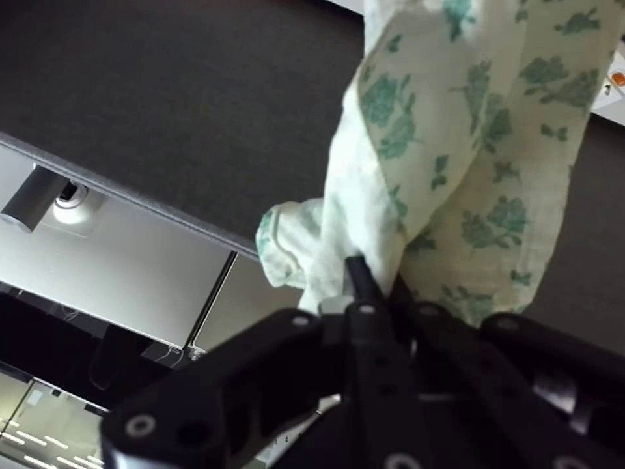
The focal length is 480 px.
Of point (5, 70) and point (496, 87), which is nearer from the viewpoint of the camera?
point (496, 87)

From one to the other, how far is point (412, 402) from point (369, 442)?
0.051 ft

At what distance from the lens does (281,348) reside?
0.11 metres

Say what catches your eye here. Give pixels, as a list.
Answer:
- cloth (478, 143)

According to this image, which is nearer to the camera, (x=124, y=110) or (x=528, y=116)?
(x=528, y=116)

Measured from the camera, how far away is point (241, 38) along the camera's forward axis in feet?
2.22

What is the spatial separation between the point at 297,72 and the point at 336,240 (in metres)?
0.55

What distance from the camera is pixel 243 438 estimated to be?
0.10m

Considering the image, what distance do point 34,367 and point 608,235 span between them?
4.422 ft

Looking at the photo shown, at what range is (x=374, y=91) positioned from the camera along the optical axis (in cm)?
15.9

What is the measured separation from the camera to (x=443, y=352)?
4.17 inches

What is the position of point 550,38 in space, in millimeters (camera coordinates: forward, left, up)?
(166, -80, 66)

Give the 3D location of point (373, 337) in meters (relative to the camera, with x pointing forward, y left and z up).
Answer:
(0.111, -0.014, -0.024)

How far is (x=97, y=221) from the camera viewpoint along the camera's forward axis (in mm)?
846

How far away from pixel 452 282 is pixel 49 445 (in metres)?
4.23

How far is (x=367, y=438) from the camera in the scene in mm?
75

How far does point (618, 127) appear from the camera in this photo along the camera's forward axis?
0.75 m

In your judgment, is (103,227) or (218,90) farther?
(103,227)
